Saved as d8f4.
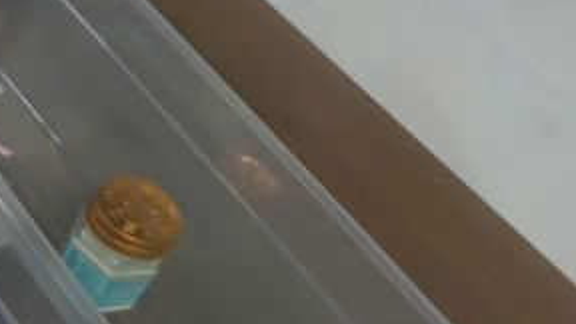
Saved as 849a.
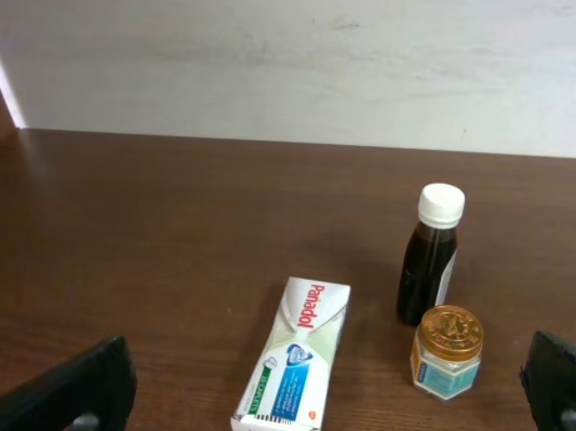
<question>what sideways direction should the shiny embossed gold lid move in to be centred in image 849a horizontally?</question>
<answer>left</answer>
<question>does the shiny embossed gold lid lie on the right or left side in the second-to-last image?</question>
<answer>left</answer>
